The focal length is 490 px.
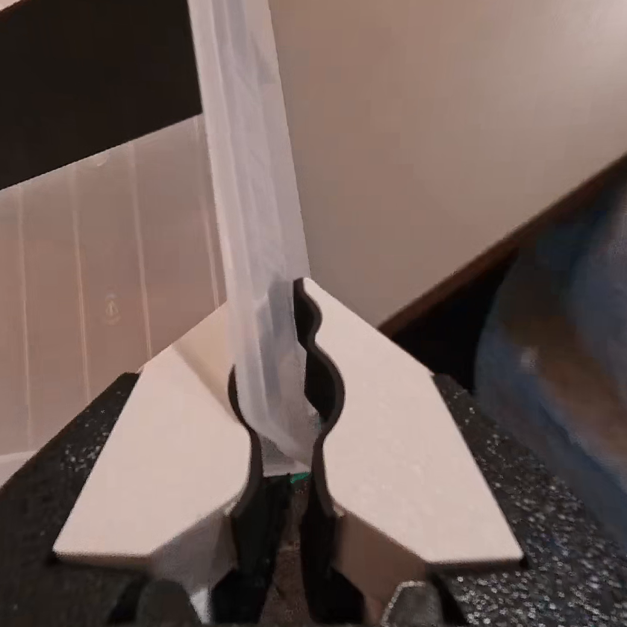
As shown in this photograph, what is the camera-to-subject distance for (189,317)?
0.20m

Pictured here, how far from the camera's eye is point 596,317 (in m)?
0.27

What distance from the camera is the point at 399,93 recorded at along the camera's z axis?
0.28 metres

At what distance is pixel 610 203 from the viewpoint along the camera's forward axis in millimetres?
267

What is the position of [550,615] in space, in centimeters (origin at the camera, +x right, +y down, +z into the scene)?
(2.8, 3.6, 5.8)

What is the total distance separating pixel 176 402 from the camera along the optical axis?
86 mm

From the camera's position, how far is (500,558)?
0.06m

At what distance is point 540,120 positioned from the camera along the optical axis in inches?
10.28

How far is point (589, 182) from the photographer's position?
250 millimetres

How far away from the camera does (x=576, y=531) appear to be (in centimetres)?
6.8
